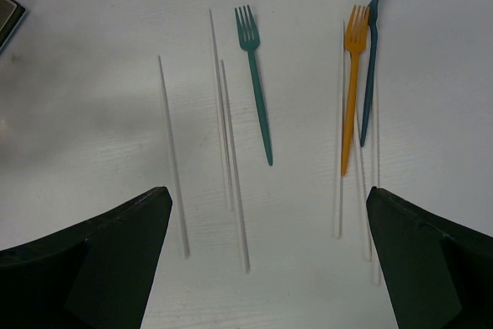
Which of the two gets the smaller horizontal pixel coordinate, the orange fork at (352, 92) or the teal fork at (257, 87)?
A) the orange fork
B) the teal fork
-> B
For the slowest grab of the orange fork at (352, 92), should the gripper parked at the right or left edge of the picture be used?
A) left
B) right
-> A
